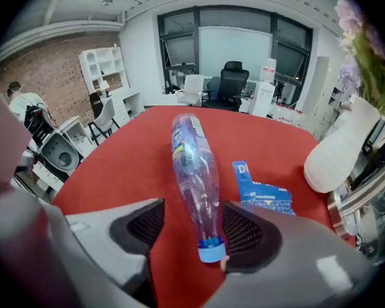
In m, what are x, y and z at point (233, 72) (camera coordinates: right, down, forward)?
(0.678, -1.324, 1.245)

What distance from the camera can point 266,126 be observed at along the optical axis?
0.293 m

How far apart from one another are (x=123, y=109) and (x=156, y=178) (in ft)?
8.070

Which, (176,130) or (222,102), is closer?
(176,130)

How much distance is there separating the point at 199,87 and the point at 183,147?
224.7 cm

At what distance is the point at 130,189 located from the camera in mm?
155

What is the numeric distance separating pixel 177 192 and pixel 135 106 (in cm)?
307.5

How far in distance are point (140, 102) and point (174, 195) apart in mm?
2965

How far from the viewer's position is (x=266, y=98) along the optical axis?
4.624 ft

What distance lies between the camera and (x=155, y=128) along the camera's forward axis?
0.298m

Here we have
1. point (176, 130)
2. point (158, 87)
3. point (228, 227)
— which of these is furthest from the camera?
point (158, 87)

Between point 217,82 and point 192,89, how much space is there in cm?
55.6

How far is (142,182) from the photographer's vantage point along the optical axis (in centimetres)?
16.7

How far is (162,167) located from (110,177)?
0.121 meters

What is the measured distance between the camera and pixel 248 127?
0.941 ft

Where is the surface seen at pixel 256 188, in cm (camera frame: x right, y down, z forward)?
(8.9, 4.8, 11.8)

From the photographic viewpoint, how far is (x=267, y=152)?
0.205 m

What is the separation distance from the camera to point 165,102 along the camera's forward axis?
97.16 inches

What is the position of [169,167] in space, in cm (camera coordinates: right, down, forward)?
(-4.6, 2.8, 18.8)

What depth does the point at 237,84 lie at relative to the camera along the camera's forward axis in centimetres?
128.8

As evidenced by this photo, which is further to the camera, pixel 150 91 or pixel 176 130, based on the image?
pixel 150 91

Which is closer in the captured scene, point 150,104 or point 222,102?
point 222,102

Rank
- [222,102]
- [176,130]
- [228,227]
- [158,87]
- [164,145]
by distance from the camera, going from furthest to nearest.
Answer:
[158,87] > [222,102] > [164,145] > [176,130] > [228,227]
